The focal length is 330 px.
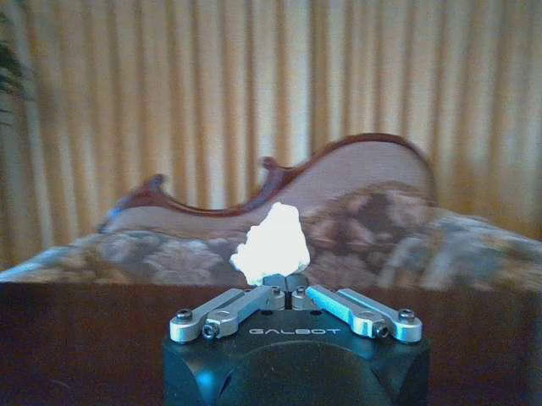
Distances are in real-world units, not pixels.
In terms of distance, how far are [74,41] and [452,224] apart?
242.0cm

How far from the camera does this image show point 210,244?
147.7cm

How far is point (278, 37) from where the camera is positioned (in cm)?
205.2

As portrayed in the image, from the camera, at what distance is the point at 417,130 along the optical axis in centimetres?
212.6

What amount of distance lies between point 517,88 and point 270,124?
1554 mm

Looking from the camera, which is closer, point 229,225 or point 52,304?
point 52,304

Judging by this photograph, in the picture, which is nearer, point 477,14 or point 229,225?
point 229,225

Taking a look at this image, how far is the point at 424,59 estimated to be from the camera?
2.055 m

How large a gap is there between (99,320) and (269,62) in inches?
77.82

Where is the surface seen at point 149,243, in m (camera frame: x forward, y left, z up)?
(1.457, 0.521, -0.169)

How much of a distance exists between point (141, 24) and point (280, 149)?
3.870 ft

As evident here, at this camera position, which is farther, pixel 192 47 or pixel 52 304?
pixel 192 47

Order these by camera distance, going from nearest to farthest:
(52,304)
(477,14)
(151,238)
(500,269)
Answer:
(52,304) → (500,269) → (151,238) → (477,14)

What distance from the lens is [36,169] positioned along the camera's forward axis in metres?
2.260

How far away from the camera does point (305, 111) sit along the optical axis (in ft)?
6.812

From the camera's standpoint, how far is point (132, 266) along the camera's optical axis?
141.7 cm

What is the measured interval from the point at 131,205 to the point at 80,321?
1375 mm

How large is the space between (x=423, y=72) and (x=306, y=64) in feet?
2.436

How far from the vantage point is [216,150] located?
7.169ft

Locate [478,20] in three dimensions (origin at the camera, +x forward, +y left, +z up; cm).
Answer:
(200.3, -128.3, 112.2)

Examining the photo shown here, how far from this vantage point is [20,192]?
7.525ft

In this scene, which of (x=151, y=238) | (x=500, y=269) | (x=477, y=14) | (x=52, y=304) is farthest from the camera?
(x=477, y=14)

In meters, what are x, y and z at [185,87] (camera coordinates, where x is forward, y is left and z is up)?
(2.128, 0.527, 0.756)
